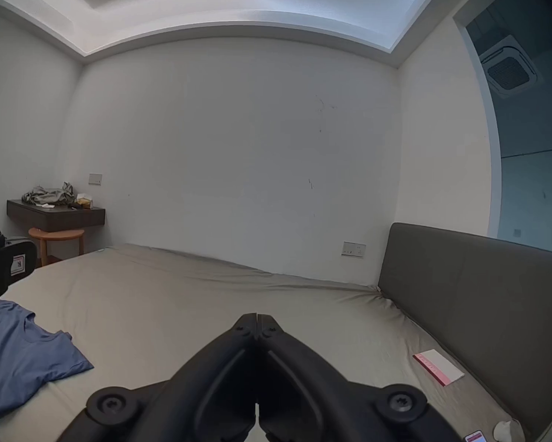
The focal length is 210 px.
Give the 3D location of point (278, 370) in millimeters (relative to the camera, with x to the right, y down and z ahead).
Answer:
(2, 59, 70)

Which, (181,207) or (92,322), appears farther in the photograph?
(181,207)

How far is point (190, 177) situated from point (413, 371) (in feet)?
5.353

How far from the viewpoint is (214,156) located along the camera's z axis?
54.49 inches

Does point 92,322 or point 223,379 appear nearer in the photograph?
point 223,379

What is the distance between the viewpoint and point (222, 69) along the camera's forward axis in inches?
52.68

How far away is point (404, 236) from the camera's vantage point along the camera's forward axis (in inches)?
47.60

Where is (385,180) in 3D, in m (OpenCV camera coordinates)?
(0.810, -0.302, 1.414)

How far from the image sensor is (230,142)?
4.530 feet

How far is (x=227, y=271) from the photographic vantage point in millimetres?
1276

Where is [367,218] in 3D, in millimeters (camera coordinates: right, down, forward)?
(658, -23, 1428)

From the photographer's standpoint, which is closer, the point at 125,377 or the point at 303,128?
the point at 125,377

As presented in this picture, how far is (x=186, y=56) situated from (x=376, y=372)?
2311 mm

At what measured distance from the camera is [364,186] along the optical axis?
1414 millimetres

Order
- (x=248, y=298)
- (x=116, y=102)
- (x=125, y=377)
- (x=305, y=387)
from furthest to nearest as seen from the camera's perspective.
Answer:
(x=116, y=102) > (x=248, y=298) > (x=125, y=377) > (x=305, y=387)

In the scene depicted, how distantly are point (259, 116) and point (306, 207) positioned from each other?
28.11 inches

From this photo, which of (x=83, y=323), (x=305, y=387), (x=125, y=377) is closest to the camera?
(x=305, y=387)

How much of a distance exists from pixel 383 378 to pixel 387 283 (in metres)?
0.903

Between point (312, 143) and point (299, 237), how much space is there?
2.131 feet

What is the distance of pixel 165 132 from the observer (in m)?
1.361

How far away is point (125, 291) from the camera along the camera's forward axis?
71.6 centimetres

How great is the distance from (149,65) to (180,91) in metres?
0.517

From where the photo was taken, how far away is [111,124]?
1334mm
